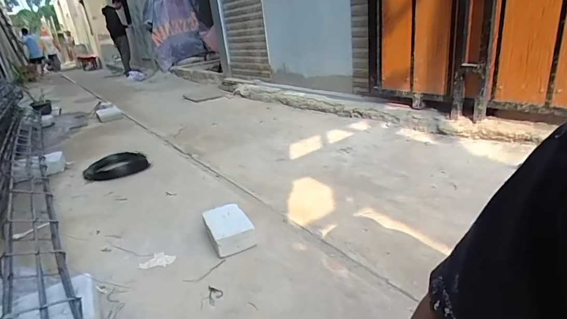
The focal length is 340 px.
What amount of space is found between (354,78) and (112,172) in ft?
5.035

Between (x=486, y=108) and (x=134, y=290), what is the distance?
1.565 meters

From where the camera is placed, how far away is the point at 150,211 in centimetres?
137.8

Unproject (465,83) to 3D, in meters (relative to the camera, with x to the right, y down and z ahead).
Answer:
(0.815, -0.338, 1.541)

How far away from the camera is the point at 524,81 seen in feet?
4.537

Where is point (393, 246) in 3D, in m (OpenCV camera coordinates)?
(0.313, 0.245, 0.976)

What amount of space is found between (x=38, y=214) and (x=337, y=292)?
114.0 cm

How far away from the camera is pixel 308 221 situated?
1.170 m

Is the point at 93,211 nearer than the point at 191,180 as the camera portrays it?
Yes

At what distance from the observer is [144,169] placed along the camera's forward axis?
177.3 cm

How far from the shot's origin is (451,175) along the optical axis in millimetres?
1306

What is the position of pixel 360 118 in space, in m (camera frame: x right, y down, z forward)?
(0.449, -0.239, 2.018)

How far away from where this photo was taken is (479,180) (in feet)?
4.077

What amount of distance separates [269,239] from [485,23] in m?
1.250

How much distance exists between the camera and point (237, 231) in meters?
1.030

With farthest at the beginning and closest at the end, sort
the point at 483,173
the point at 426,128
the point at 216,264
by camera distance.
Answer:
1. the point at 426,128
2. the point at 483,173
3. the point at 216,264

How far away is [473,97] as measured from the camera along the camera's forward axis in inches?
61.54

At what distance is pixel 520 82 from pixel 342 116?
92.7cm

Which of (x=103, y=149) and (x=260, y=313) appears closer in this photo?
(x=260, y=313)

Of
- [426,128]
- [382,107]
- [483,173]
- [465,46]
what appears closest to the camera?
[483,173]

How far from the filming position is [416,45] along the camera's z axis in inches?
68.78

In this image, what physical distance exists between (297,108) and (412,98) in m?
0.815

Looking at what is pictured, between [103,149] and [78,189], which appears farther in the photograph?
[103,149]
